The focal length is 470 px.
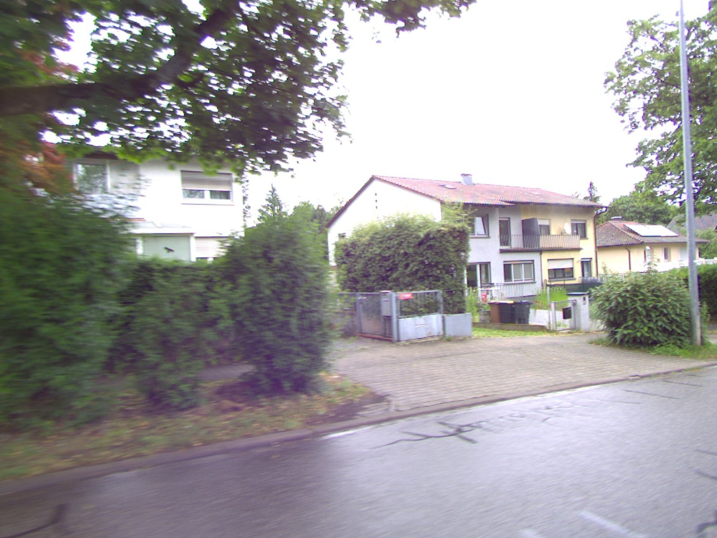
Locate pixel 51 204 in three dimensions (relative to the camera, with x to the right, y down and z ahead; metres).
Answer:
(-3.25, -0.66, 4.85)

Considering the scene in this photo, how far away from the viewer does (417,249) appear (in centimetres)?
1244

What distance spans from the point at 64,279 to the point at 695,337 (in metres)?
13.1

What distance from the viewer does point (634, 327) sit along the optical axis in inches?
440

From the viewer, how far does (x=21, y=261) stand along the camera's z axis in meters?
4.28

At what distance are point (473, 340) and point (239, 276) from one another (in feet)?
21.8

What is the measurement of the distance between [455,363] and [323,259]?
3.19 m

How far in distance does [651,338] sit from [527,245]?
20.6 meters

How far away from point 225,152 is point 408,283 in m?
6.50

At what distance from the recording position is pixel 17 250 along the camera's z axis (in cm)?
431

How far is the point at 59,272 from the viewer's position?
4.41 metres

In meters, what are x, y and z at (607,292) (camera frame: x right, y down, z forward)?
(6.01, 0.54, 11.47)

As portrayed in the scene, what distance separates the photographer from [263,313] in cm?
591

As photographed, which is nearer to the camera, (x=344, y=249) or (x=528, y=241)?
(x=344, y=249)

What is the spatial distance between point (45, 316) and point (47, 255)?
696 millimetres

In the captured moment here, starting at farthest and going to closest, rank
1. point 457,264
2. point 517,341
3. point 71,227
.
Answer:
point 457,264 → point 517,341 → point 71,227

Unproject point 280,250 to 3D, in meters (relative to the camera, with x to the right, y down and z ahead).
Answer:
(-1.07, -0.24, 6.36)

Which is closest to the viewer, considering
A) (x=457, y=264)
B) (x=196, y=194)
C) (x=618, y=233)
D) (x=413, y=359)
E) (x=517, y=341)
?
(x=413, y=359)

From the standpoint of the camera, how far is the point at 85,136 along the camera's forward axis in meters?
7.33

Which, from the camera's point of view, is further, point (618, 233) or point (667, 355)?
point (618, 233)

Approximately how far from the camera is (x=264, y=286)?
19.2 feet

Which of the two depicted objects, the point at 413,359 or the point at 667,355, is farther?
the point at 667,355

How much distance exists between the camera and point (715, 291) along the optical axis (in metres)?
20.2
